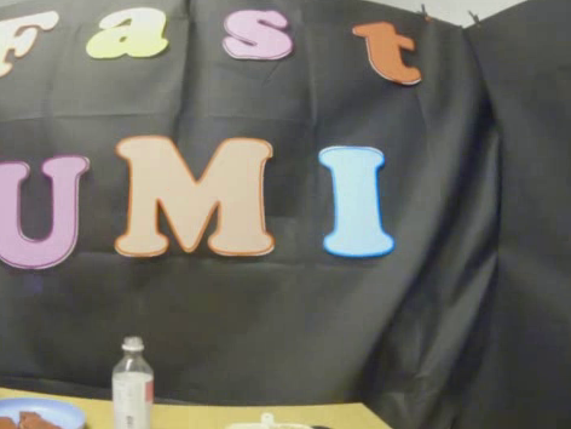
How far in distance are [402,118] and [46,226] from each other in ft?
3.217

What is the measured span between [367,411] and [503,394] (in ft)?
1.419

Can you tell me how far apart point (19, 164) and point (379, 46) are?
1.093 meters

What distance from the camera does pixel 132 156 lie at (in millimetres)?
910

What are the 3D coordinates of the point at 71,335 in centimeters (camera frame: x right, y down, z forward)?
(-50.3, 31.5, 79.7)

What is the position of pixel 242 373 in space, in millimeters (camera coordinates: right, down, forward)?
(-89, 413, 831)

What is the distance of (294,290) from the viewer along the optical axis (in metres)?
0.889

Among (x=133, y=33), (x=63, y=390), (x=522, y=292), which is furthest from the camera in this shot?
(x=133, y=33)

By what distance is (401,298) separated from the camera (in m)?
0.891

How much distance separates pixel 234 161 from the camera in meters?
0.945

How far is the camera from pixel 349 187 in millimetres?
967

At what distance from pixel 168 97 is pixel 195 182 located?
0.923 feet

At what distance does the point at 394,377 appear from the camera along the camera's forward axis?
850 mm

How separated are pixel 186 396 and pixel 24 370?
430mm

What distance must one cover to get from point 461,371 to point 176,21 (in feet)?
4.399

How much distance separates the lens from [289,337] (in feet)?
2.822

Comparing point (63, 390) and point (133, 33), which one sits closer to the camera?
point (63, 390)

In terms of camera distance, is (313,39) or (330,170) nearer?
(330,170)

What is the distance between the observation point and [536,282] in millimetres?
829

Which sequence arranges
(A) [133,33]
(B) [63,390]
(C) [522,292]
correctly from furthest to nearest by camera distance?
(A) [133,33], (C) [522,292], (B) [63,390]

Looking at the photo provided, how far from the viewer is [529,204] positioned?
0.902 meters

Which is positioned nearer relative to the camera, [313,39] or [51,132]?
[51,132]

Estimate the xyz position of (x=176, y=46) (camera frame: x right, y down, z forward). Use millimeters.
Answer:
(-269, -561, 1005)
